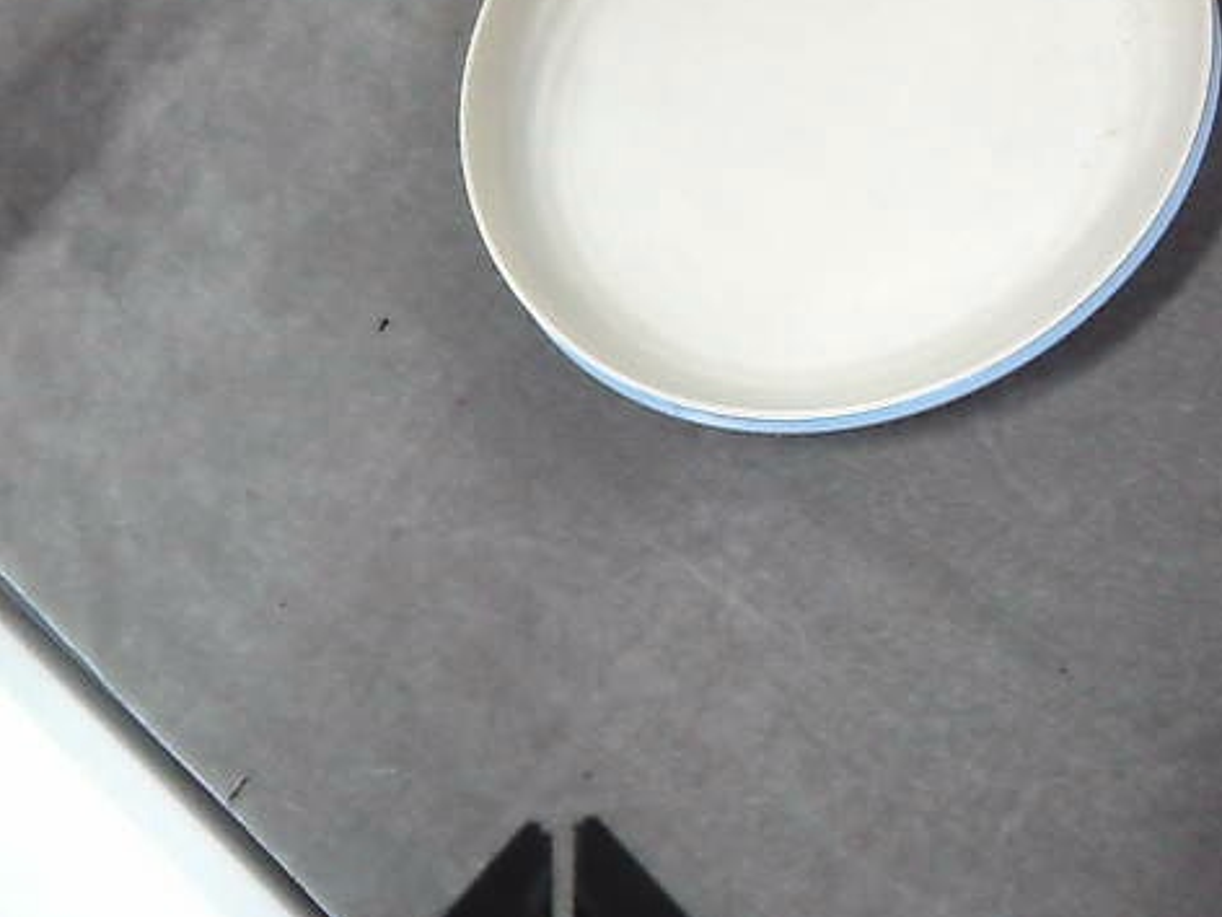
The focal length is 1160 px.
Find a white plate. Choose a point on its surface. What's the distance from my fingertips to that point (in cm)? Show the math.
Where the fingertips would meet: at (565, 859), depth ≈ 12.3 cm
White plate: at (798, 195), depth ≈ 34.2 cm
Forward = object depth - fingertip depth = 34.2 - 12.3 = 21.9 cm
Right of the fingertips ≈ 7.0 cm
Down from the fingertips ≈ -14.2 cm
Straight-line distance = √(forward² + right² + down²) = √(21.9² + 7.0² + (-14.2)²) = 27.0 cm
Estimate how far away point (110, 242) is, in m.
0.437
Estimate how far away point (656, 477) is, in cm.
34.2
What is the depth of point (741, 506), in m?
0.331
